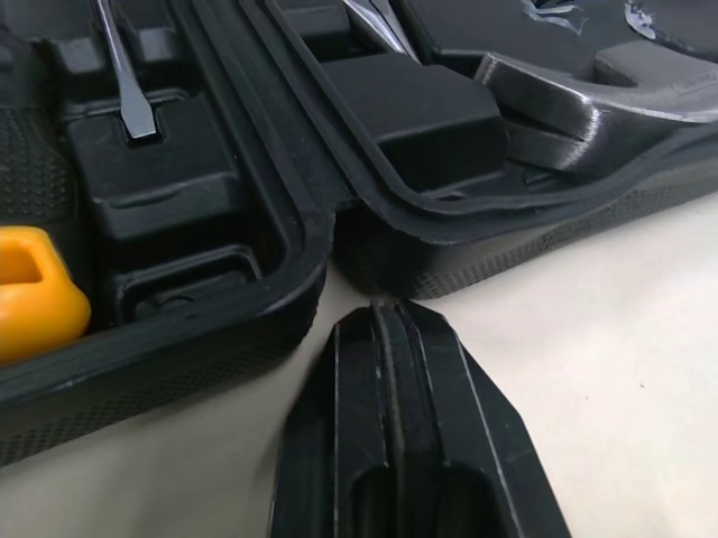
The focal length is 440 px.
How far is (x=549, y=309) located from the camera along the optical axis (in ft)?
0.349

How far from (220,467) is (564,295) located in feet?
0.288

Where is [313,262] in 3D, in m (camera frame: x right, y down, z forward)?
(-0.007, -0.001, 0.072)

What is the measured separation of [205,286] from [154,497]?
4.1 cm

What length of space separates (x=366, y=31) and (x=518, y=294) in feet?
0.280

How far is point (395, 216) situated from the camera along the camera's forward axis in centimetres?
7.9

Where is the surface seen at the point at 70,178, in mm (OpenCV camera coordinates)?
(-57, -19, 88)

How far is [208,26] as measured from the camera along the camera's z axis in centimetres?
10.9

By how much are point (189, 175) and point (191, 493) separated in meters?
0.062

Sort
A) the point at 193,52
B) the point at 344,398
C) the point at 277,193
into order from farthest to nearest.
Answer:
the point at 193,52 > the point at 277,193 > the point at 344,398

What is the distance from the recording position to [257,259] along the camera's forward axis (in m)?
0.094

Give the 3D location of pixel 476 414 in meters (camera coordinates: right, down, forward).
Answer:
(0.017, 0.020, 0.061)

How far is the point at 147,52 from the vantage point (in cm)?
11.1

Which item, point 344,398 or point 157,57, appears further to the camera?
point 157,57

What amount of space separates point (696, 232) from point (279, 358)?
0.406 ft

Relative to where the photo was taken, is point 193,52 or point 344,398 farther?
point 193,52

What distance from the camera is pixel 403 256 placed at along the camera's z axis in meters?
0.083

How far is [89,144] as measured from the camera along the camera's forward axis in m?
0.094

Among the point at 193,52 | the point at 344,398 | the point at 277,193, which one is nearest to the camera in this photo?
the point at 344,398

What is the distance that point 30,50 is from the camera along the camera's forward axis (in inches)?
4.12

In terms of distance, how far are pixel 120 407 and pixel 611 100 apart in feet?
0.397

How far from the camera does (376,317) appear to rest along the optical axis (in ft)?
0.267

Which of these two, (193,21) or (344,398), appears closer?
(344,398)
